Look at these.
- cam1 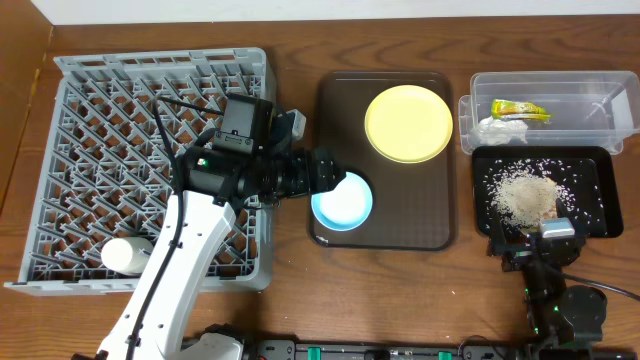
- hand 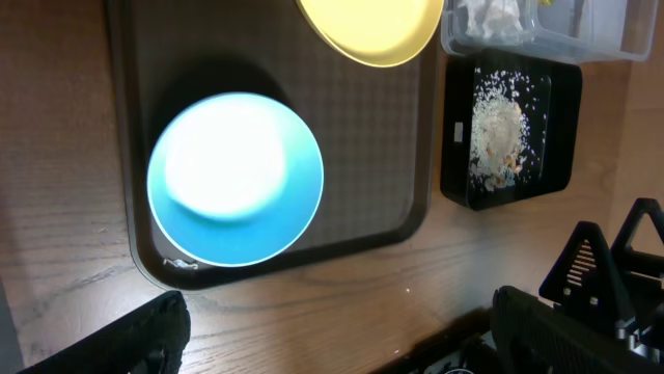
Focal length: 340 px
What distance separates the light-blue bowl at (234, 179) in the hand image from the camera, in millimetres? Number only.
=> 273
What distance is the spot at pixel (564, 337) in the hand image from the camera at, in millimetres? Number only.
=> 65
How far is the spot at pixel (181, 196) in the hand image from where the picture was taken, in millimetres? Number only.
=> 252
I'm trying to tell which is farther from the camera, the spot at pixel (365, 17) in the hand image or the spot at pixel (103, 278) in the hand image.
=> spot at pixel (365, 17) in the hand image
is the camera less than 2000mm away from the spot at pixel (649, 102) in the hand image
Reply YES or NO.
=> YES
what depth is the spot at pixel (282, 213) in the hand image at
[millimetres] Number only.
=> 286
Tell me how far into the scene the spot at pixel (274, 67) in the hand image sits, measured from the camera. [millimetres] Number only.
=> 275
